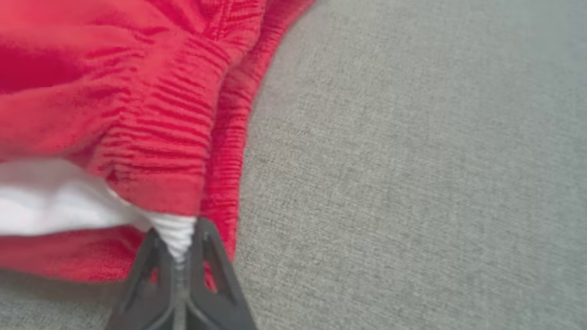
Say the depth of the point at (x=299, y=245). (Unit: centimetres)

15.1 cm

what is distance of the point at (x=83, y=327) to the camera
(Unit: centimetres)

12.5 cm

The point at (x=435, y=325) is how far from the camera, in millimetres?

147 mm

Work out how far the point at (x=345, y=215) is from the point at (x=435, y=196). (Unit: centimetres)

3.2 cm

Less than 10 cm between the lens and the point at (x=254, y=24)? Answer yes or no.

no

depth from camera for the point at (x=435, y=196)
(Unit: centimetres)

17.3 cm

